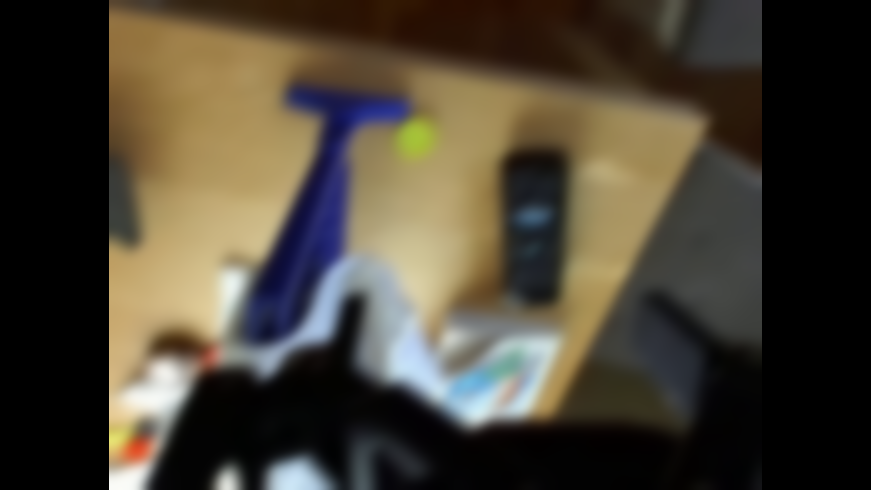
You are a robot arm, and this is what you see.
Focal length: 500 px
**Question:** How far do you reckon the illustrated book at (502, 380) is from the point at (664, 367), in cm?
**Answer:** 43.0 cm

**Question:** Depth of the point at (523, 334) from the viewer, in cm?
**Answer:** 53.0 cm

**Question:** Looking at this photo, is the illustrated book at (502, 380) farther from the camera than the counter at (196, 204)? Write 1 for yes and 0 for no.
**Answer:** 1

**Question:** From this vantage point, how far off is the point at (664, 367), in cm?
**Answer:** 14.5 cm

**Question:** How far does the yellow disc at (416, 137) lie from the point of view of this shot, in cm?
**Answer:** 42.6 cm

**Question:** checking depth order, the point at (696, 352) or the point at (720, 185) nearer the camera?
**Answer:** the point at (696, 352)

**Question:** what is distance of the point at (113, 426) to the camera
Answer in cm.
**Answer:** 67.2 cm

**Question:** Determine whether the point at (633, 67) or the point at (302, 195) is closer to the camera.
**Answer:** the point at (302, 195)

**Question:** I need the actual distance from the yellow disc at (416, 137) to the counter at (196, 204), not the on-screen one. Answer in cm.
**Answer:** 22.3 cm

